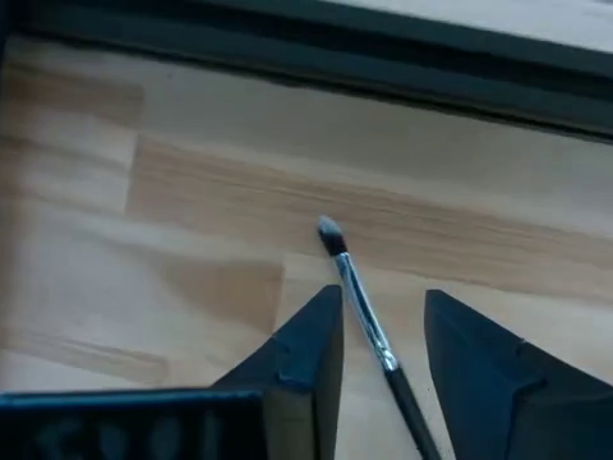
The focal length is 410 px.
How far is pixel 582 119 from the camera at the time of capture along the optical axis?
0.112 m

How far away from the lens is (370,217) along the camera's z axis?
4.99 inches

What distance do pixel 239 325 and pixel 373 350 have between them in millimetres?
44

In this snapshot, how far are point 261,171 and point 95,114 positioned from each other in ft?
0.181

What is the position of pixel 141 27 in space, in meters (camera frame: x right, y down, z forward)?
(-0.048, -0.059, 0.126)

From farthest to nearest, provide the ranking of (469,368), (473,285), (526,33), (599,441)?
(473,285) > (526,33) > (469,368) > (599,441)

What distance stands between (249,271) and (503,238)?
80 millimetres

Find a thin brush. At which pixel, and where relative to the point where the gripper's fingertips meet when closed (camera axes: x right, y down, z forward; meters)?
(374, 335), offset (0.000, 0.013, 0.022)

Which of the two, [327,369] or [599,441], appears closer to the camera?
[599,441]

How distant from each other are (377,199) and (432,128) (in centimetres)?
2.7

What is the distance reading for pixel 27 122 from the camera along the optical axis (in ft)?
0.456

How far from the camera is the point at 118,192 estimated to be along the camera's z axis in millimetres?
137

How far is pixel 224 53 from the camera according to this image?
0.412ft

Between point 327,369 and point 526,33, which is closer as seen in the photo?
point 327,369

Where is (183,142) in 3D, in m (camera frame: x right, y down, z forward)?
(-0.038, -0.027, 0.133)

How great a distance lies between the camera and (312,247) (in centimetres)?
13.0

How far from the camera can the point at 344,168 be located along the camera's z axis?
0.127 metres

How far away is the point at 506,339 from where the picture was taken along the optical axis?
2.85 inches
